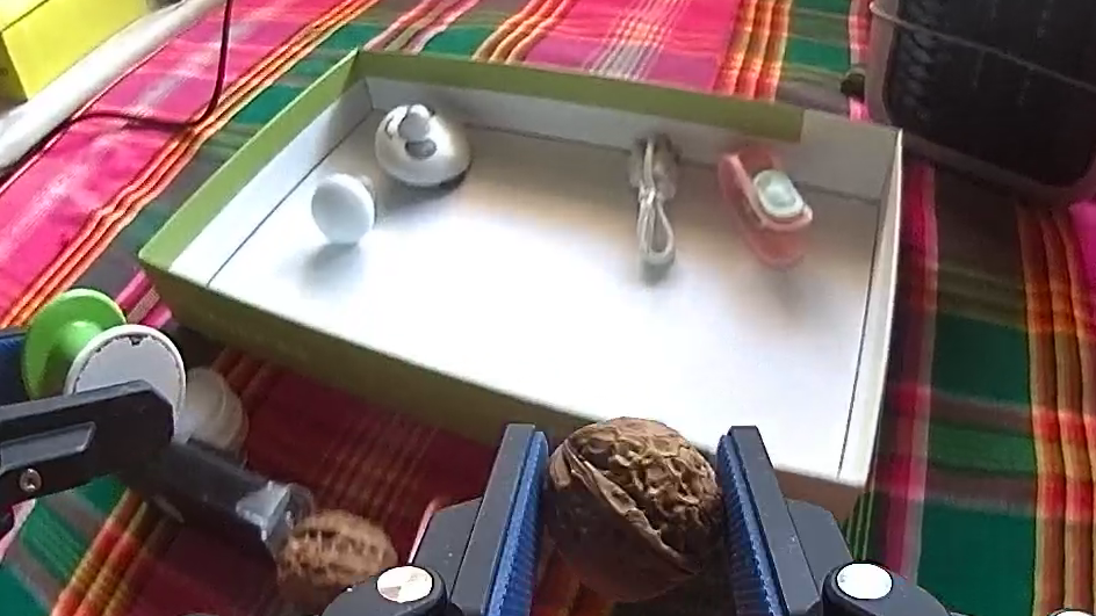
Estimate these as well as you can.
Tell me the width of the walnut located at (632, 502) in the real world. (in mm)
around 27 mm

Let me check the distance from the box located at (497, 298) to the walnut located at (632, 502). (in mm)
around 145 mm

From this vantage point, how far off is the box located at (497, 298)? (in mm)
around 238 mm

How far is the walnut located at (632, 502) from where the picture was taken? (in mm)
around 101 mm

